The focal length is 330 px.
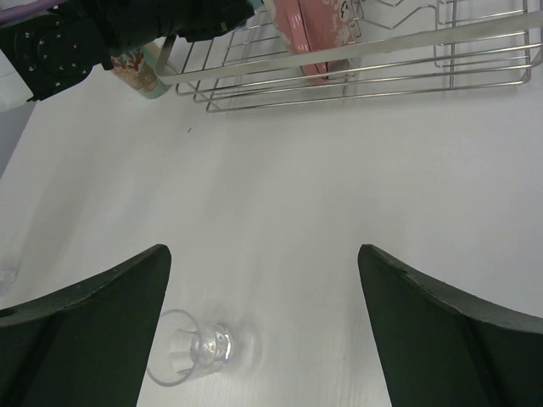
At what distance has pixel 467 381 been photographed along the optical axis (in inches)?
2.71

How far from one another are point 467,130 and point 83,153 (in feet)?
1.953

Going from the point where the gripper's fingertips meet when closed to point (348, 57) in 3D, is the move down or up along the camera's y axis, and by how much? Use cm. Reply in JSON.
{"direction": "up", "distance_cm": 16.2}

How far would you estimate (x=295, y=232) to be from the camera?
0.363m

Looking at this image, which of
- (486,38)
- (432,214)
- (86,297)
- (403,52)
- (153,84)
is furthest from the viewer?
(153,84)

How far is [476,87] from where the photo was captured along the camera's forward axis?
34.0cm

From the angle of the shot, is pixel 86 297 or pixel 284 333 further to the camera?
pixel 284 333

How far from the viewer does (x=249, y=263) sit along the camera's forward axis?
37.2 cm

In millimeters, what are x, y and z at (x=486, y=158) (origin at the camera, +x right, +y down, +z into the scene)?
(203, -45, 311)

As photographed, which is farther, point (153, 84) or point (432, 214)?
point (153, 84)

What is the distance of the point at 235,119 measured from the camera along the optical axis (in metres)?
0.466

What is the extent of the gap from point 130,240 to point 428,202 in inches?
14.93

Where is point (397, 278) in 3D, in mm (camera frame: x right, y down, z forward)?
(40, 23, 105)

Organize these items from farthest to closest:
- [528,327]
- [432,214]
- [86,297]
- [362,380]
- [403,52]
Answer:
[403,52] > [432,214] > [362,380] > [86,297] > [528,327]

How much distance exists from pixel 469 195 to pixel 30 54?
1.285 feet

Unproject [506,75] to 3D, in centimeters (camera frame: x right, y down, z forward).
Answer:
(23.8, -13.3, 33.3)

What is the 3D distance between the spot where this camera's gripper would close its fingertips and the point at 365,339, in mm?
196

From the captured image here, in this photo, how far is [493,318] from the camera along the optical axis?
0.234 feet

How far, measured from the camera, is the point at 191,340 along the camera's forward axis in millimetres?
328

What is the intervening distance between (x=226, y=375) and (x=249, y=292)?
8.5 cm

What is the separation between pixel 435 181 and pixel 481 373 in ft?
0.951

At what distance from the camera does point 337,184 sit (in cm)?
36.5

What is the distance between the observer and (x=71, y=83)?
0.946 feet

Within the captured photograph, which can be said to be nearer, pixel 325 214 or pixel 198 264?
pixel 325 214

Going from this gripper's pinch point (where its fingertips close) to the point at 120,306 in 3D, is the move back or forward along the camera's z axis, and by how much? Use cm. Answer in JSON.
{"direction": "back", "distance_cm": 5.0}

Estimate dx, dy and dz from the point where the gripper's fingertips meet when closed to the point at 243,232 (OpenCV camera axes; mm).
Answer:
(-30, 10, 241)

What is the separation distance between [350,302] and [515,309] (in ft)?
0.424
